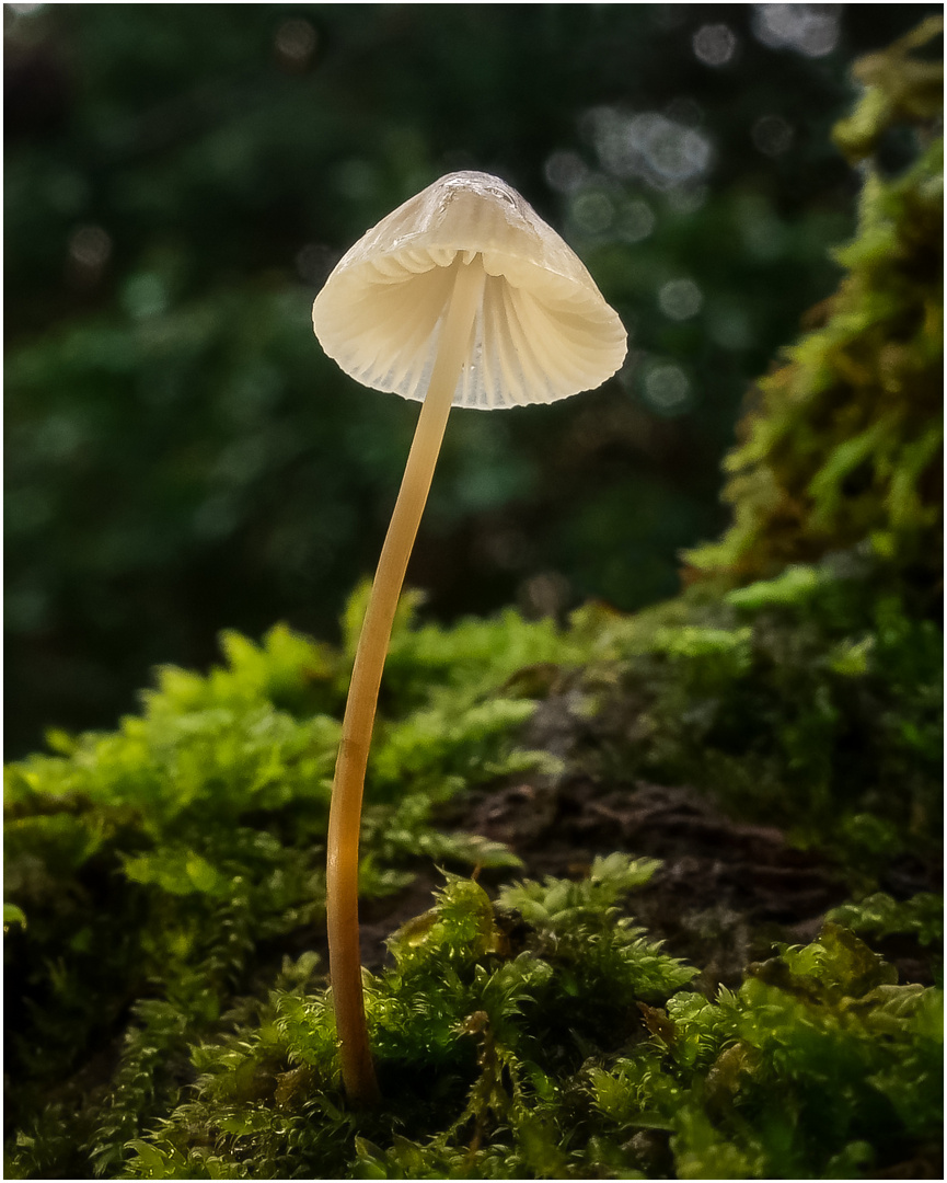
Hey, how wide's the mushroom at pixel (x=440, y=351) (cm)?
Close to 1.5 centimetres.
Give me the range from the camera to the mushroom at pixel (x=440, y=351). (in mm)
It's about 59 millimetres away.
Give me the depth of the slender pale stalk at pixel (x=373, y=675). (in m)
Around 0.056 metres.
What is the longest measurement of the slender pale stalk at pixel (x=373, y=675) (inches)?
It comes to about 1.7 inches.
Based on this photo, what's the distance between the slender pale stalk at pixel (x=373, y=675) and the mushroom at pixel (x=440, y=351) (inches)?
About 0.7 inches.
